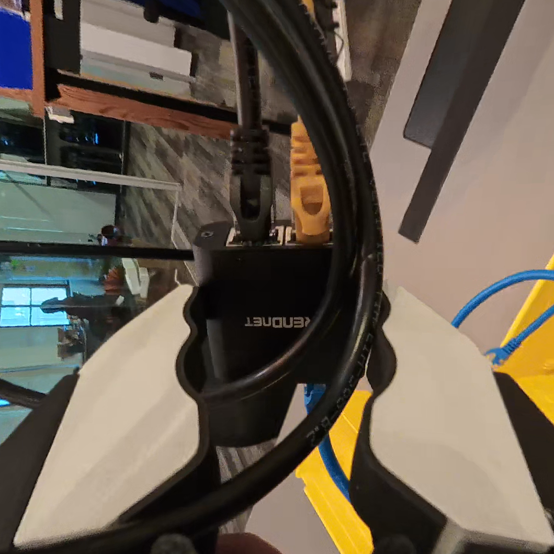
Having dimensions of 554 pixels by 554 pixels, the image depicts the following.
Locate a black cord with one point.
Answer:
(249, 167)

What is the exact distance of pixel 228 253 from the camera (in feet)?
0.395

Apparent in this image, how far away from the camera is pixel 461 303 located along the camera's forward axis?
22.68 inches

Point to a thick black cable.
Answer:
(350, 232)

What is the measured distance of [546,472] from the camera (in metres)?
0.065

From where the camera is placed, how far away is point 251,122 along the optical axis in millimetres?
109

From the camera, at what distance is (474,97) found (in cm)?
57.8

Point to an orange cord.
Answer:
(307, 189)

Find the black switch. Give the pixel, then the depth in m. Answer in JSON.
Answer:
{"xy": [262, 308], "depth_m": 0.128}

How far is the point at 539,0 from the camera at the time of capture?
508 millimetres

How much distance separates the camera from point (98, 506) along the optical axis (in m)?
0.061
